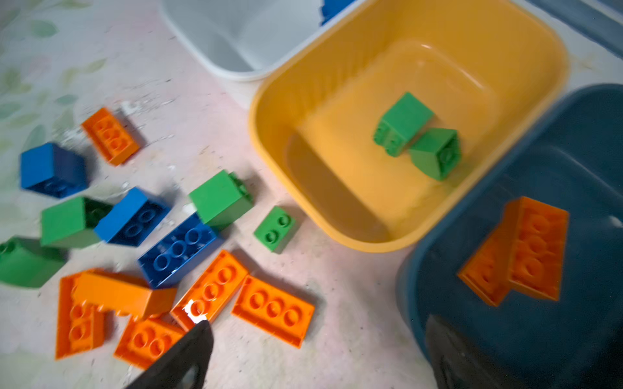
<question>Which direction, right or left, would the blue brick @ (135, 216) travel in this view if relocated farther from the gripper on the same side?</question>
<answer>Left</answer>
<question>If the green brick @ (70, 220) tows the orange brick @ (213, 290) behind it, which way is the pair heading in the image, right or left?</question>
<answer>Left</answer>
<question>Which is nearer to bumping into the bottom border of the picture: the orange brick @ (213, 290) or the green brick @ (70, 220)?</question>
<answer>The orange brick</answer>
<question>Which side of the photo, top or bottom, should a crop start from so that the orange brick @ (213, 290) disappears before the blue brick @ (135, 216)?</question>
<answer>Bottom</answer>
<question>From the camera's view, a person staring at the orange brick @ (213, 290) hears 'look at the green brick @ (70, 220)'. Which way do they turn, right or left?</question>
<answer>Left</answer>
